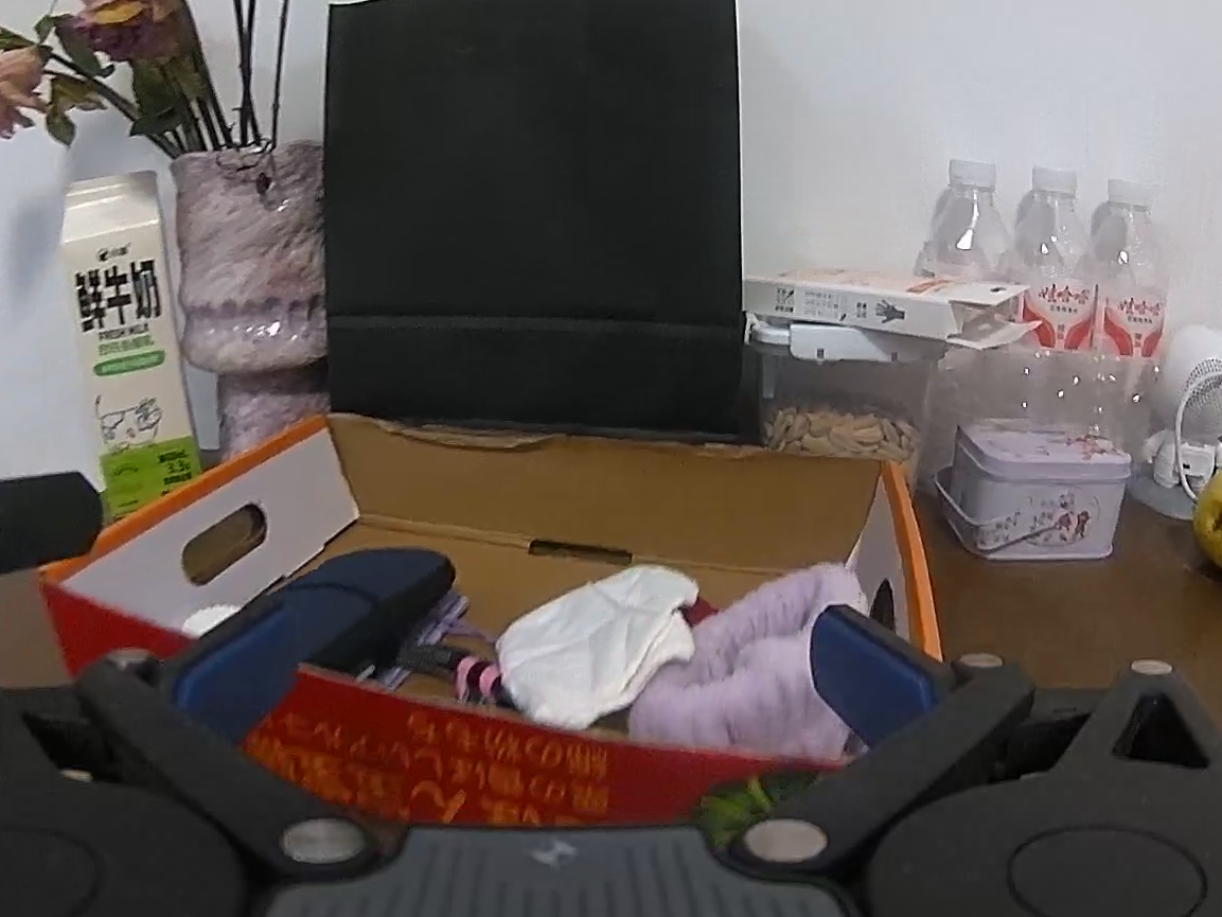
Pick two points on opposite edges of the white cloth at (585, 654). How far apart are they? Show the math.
Actual size ~ 7.3 cm
Edge pixels: (510, 694), (694, 599)
Size in the image = sqrt((694 - 510)**2 + (694 - 599)**2) = 207 px
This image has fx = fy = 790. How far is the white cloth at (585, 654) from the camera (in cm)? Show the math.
Distance from the camera = focal length * actual size / size in the image = 790 * 7.3 / 207 = 27.9 cm
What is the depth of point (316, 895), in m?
0.05
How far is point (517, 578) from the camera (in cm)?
41.2
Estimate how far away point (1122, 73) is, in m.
0.41
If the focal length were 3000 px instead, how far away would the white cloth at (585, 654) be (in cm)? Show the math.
Distance from the camera = focal length * actual size / size in the image = 3000 * 7.3 / 207 = 105.8 cm
